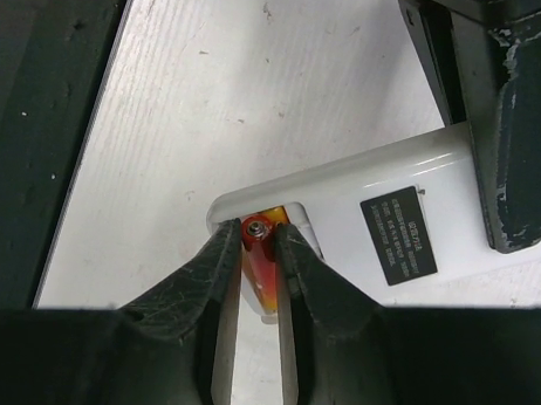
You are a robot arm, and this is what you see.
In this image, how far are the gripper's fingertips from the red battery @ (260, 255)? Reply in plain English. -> Straight-line range from the fingertips to the red battery @ (260, 255): 0.7 centimeters.
